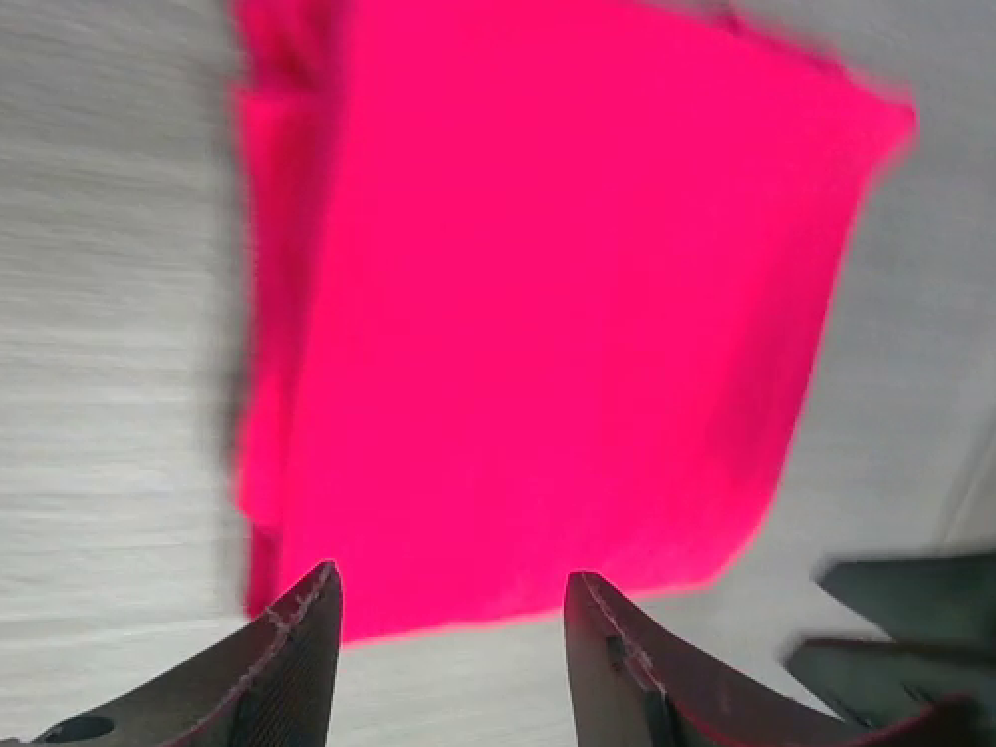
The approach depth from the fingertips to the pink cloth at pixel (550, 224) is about 0.149 m.
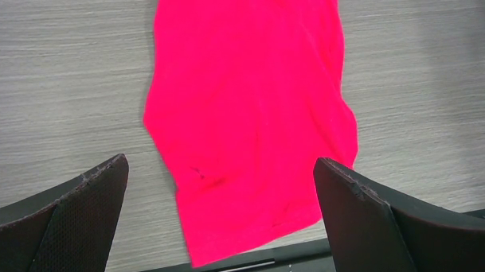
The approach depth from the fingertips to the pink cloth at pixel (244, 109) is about 0.173 m.
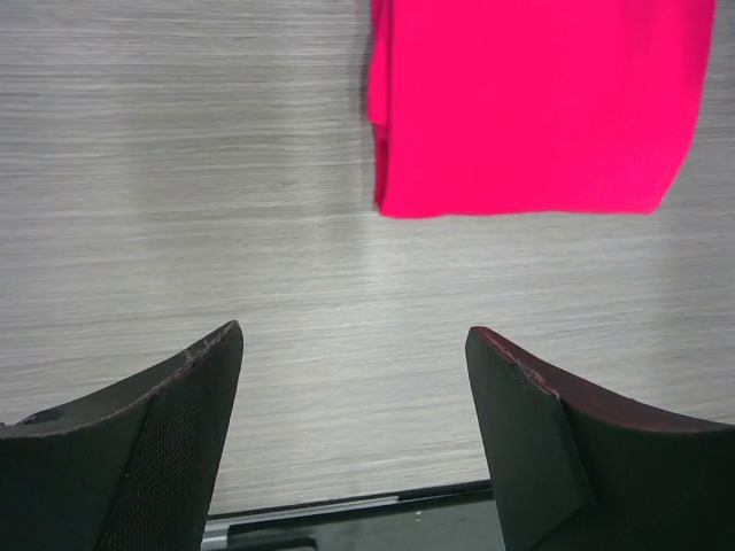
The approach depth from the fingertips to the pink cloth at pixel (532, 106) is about 0.193 m.
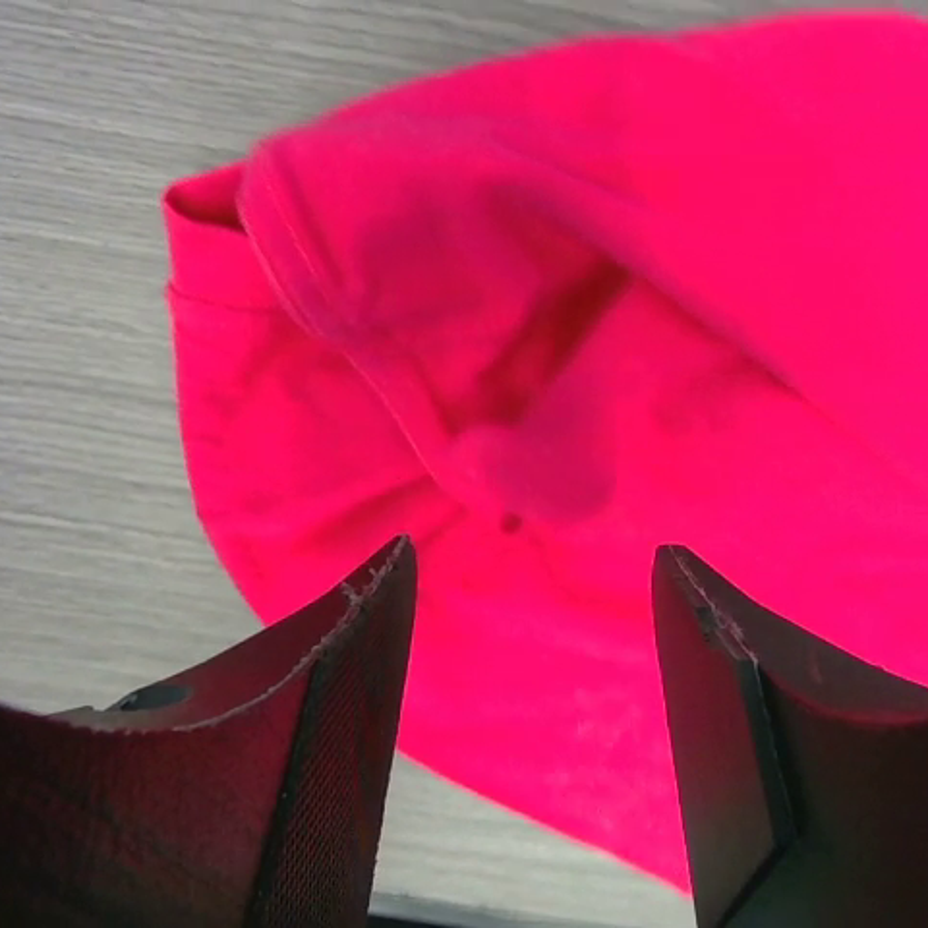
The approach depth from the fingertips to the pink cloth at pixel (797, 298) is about 0.063 m.
